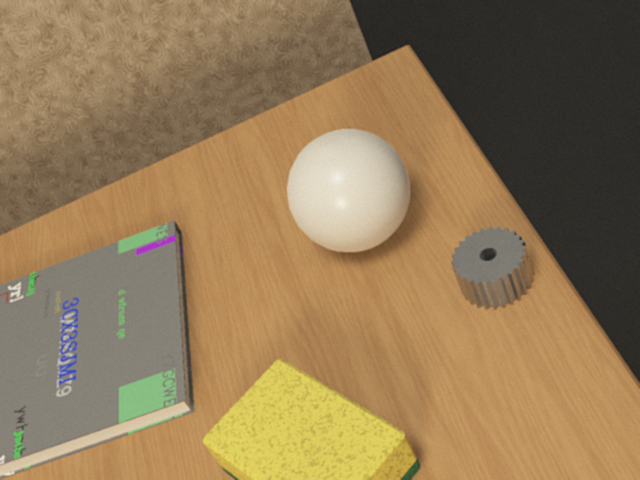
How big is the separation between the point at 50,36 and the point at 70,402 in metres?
0.55

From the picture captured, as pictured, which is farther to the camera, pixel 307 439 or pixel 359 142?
pixel 359 142

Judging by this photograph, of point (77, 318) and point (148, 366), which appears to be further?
point (77, 318)

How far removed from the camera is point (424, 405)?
1.665 feet

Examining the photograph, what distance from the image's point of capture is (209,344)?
58.4 centimetres

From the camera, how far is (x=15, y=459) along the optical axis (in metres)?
0.56

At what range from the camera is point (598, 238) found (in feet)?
4.86

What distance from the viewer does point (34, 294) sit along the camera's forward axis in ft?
2.12

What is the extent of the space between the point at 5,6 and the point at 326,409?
2.156 ft

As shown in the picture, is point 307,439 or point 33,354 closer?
point 307,439

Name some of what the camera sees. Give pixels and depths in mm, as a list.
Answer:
- ball (348, 190): 547 mm
- sponge (306, 434): 482 mm

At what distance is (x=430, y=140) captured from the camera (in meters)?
0.64

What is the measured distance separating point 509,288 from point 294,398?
0.12 meters

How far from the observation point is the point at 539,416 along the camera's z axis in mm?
482

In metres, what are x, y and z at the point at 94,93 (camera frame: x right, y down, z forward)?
(-0.227, -0.147, 1.076)

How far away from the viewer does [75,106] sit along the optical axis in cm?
107.9

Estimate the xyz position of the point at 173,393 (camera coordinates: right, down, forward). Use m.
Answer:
(-0.076, 0.079, 0.552)

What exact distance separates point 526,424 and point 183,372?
0.18m
